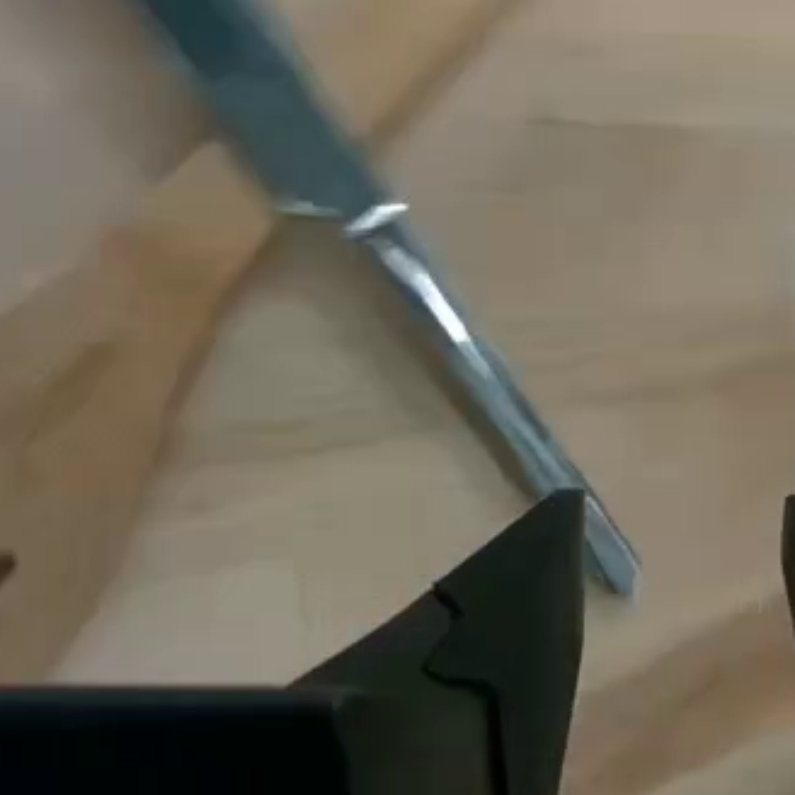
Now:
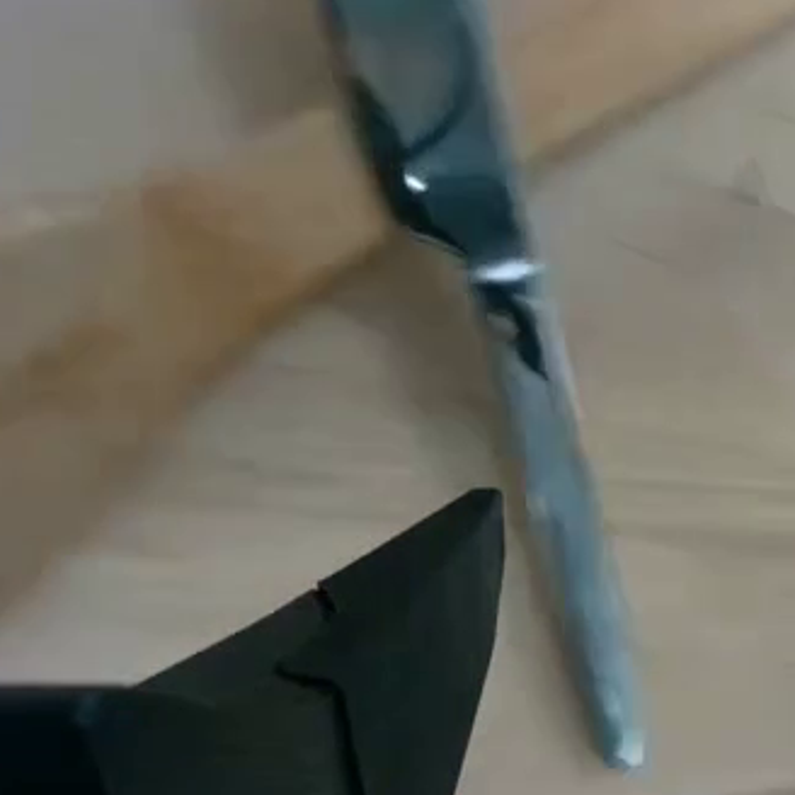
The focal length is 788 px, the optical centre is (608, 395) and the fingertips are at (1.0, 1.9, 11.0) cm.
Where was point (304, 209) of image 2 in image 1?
[218, 219]
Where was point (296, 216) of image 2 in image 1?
[214, 226]
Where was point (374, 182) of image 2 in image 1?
[260, 185]
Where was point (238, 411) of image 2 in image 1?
[219, 384]
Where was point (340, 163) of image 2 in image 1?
[231, 178]
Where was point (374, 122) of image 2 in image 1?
[249, 141]
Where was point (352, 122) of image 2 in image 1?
[233, 144]
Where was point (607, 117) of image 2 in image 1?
[415, 87]
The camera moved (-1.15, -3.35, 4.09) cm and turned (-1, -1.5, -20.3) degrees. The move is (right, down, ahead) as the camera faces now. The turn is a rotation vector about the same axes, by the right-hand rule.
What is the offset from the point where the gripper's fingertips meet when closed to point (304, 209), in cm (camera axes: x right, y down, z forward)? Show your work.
Match in image 1: (218, 219)
Lens distortion: small
With the camera's turn undone = (218, 219) rotated by (1, 1.5, 20.3) degrees = (328, 87)
Parallax in y = 87 - 209 = -122 px
Pixels from centre = 87 - 395 = -308 px
Depth = (focal length * move down - pixels from centre * move ahead) / parallax = (788 * (-3.35) - (-308) * 4.09) / (-122) = (-2639.8 - (-1259.72)) / (-122) = -1380.08 / (-122) = 11.3 cm
Right of the camera = (x - centre x) * depth / focal length = (304 - 608) * 11.3 / 788 = -4.4 cm
Down from the camera = (y - centre y) * depth / focal length = (209 - 395) * 11.3 / 788 = -2.7 cm
From the fingertips = (right, down, depth) - fingertips = (-4.4, -2.7, 11.3) - (1.0, 1.9, 11.0) = (-5.4, -4.6, 0.3) cm
Is that point where the fingertips would close? no
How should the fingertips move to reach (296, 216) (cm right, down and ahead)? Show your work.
Match in image 1: (214, 226)
Lens distortion: small
With the camera's turn undone = (214, 226) rotated by (1, 1.5, 20.3) degrees = (322, 92)
Parallax in y = 92 - 216 = -124 px
Pixels from centre = 92 - 395 = -303 px
Depth = (focal length * move down - pixels from centre * move ahead) / parallax = (788 * (-3.35) - (-303) * 4.09) / (-124) = (-2639.8 - (-1239.27)) / (-124) = -1400.53 / (-124) = 11.3 cm
Right of the camera = (x - centre x) * depth / focal length = (296 - 608) * 11.3 / 788 = -4.5 cm
Down from the camera = (y - centre y) * depth / focal length = (216 - 395) * 11.3 / 788 = -2.6 cm
From the fingertips = (right, down, depth) - fingertips = (-4.5, -2.6, 11.3) - (1.0, 1.9, 11.0) = (-5.5, -4.5, 0.3) cm
Is that point where the fingertips would close? no
